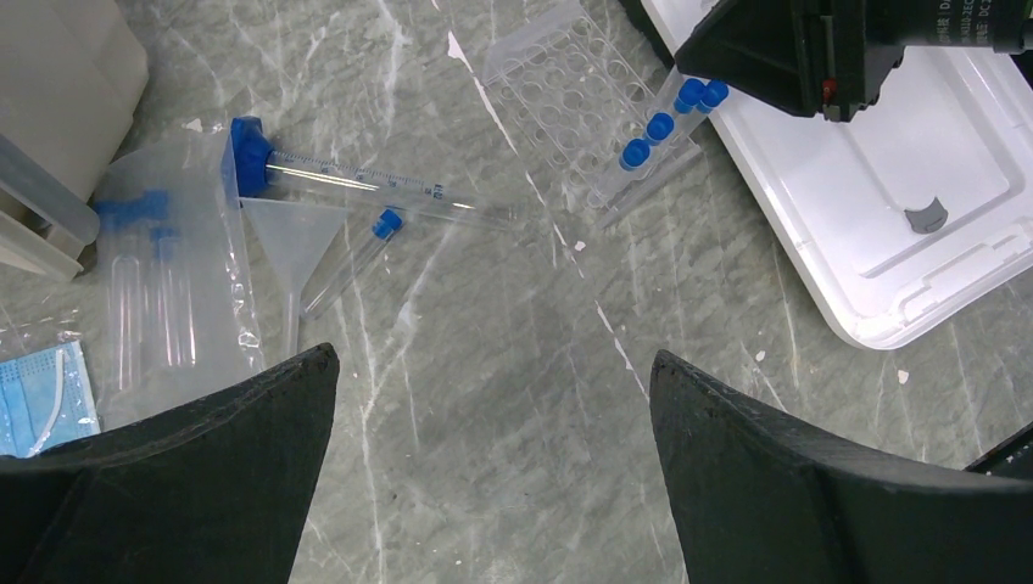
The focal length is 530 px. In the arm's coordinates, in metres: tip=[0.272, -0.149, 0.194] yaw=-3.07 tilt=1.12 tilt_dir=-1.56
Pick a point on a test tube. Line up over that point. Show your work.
Test tube: at (389, 224)
Spot straight below the gripper: (466, 389)
Offset right in the picture ~ -0.051 m
Offset up in the picture ~ 0.100 m
Picture right, in the arm's axes = (cos(yaw), sin(yaw)) = (cos(-3.07), sin(-3.07)) = (-0.997, -0.072)
Picture up, in the arm's axes = (-sin(yaw), cos(yaw)) = (0.072, -0.997)
Move = offset right * picture right + offset up * picture up = -0.051 * (-0.997, -0.072) + 0.100 * (0.072, -0.997) = (0.058, -0.096) m
New position = tip + move = (0.272, -0.149) + (0.058, -0.096) = (0.330, -0.245) m
Length of the move = sqrt(0.058**2 + (-0.096)**2) = 0.112 m
Lined up to begin with (within 0.02 m)? 0.112 >= 0.02, so no
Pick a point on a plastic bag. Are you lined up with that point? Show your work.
Plastic bag: at (184, 352)
Spot straight below the gripper: (466, 389)
Offset right in the picture ~ -0.166 m
Offset up in the picture ~ 0.018 m
Picture right, in the arm's axes = (cos(yaw), sin(yaw)) = (cos(-3.07), sin(-3.07)) = (-0.997, -0.072)
Picture up, in the arm's axes = (-sin(yaw), cos(yaw)) = (0.072, -0.997)
Move = offset right * picture right + offset up * picture up = -0.166 * (-0.997, -0.072) + 0.018 * (0.072, -0.997) = (0.167, -0.006) m
New position = tip + move = (0.272, -0.149) + (0.167, -0.006) = (0.439, -0.155) m
Length of the move = sqrt(0.167**2 + (-0.006)**2) = 0.167 m
Lined up (within 0.02 m)? 0.167 >= 0.02, so no
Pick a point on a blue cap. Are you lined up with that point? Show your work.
Blue cap: at (252, 149)
Spot straight below the gripper: (466, 389)
Offset right in the picture ~ -0.126 m
Offset up in the picture ~ 0.129 m
Picture right, in the arm's axes = (cos(yaw), sin(yaw)) = (cos(-3.07), sin(-3.07)) = (-0.997, -0.072)
Picture up, in the arm's axes = (-sin(yaw), cos(yaw)) = (0.072, -0.997)
Move = offset right * picture right + offset up * picture up = -0.126 * (-0.997, -0.072) + 0.129 * (0.072, -0.997) = (0.135, -0.120) m
New position = tip + move = (0.272, -0.149) + (0.135, -0.120) = (0.407, -0.269) m
Length of the move = sqrt(0.135**2 + (-0.120)**2) = 0.181 m
Lined up (within 0.02 m)? 0.181 >= 0.02, so no
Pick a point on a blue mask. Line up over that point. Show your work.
Blue mask: at (48, 413)
Spot straight below the gripper: (466, 389)
Offset right in the picture ~ -0.233 m
Offset up in the picture ~ -0.017 m
Picture right, in the arm's axes = (cos(yaw), sin(yaw)) = (cos(-3.07), sin(-3.07)) = (-0.997, -0.072)
Picture up, in the arm's axes = (-sin(yaw), cos(yaw)) = (0.072, -0.997)
Move = offset right * picture right + offset up * picture up = -0.233 * (-0.997, -0.072) + (-0.017) * (0.072, -0.997) = (0.231, 0.034) m
New position = tip + move = (0.272, -0.149) + (0.231, 0.034) = (0.503, -0.115) m
Length of the move = sqrt(0.231**2 + 0.034**2) = 0.233 m
Lined up to begin with (within 0.02 m)? 0.233 >= 0.02, so no
